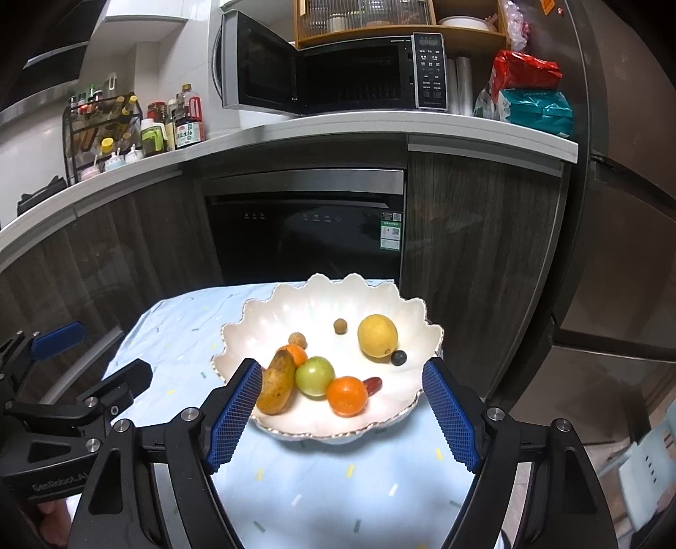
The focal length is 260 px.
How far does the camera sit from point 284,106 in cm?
52.5

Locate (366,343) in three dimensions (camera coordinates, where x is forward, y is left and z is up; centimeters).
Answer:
(33.4, -3.2, -6.8)

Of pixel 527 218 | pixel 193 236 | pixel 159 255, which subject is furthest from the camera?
pixel 193 236

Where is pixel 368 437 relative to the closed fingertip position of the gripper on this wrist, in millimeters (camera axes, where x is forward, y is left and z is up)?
(126, -28, -125)

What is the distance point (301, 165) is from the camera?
52.5cm

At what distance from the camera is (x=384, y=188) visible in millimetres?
486

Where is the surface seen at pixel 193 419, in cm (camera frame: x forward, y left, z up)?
(6.8, 4.9, -4.2)

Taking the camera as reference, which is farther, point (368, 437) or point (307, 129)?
point (307, 129)

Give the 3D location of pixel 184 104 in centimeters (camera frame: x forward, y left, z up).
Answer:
(57.5, 52.1, 61.5)

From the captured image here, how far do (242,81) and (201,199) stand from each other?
43.4 centimetres

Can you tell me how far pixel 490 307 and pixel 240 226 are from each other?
0.68 meters

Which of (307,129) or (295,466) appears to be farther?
(307,129)

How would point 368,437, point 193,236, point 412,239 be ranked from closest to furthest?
point 368,437 < point 412,239 < point 193,236

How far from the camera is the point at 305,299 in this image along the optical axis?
1.371ft

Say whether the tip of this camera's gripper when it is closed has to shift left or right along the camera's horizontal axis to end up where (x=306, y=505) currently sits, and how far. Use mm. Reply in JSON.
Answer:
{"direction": "left", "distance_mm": 36}

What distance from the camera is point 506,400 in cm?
54.9

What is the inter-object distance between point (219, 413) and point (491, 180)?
51.3 cm

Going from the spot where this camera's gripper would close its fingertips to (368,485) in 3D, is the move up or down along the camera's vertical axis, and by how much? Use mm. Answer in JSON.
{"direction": "down", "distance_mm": 157}

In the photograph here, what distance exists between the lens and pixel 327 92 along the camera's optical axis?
60.0 centimetres

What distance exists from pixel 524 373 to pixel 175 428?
0.66m

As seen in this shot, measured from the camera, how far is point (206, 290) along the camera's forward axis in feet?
1.75

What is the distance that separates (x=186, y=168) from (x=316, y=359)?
0.71 meters

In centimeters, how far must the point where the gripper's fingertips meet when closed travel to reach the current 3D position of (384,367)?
22.3

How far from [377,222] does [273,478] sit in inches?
19.25

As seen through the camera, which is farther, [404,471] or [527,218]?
[527,218]

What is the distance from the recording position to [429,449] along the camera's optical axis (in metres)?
0.23

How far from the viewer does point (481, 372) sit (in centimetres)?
63.5
